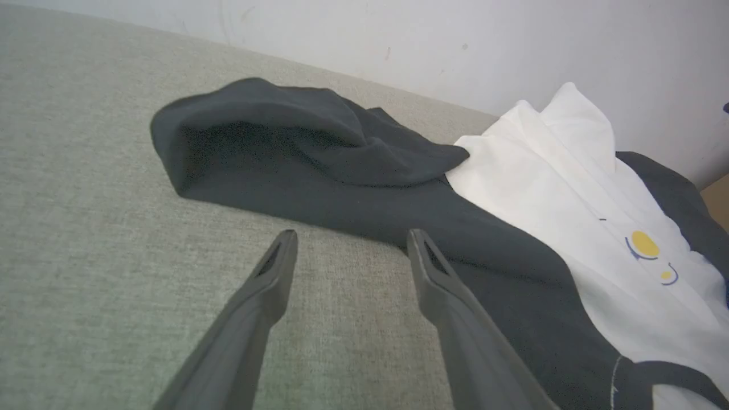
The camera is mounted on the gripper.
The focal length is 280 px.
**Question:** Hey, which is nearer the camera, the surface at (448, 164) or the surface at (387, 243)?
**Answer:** surface at (387, 243)

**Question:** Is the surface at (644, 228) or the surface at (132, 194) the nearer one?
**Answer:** surface at (132, 194)

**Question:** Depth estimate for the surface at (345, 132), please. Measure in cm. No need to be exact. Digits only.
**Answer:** 16

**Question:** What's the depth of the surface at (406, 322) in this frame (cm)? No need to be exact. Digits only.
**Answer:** 14

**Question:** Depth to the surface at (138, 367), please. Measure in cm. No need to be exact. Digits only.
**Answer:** 10

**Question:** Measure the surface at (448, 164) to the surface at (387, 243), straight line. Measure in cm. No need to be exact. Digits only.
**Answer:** 8

